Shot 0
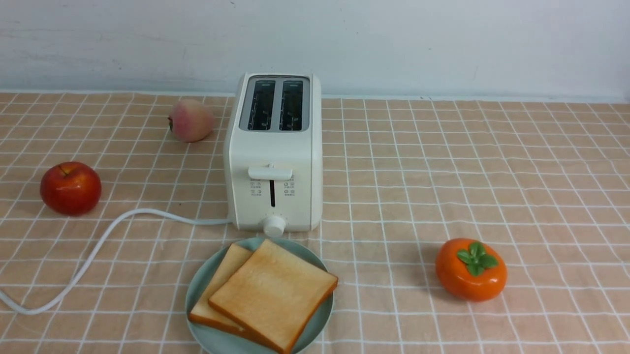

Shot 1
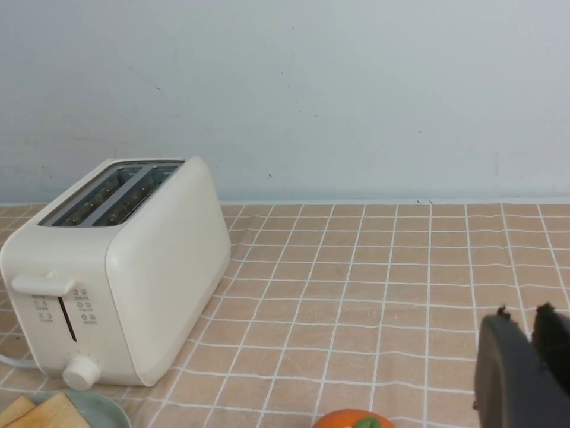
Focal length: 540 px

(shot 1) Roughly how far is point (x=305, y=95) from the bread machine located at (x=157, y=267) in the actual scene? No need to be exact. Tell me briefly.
~15 inches
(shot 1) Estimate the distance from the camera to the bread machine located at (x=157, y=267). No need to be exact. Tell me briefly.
About 20 inches from the camera.
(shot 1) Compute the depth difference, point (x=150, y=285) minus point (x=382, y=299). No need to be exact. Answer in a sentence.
I'd say -4 inches.
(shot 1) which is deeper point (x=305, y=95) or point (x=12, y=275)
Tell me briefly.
point (x=305, y=95)
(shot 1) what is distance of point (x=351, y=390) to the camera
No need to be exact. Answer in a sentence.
That's 19 inches.
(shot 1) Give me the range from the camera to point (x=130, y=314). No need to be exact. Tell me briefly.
Estimated at 19 inches.
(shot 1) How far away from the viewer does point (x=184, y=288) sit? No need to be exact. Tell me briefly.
22 inches from the camera.
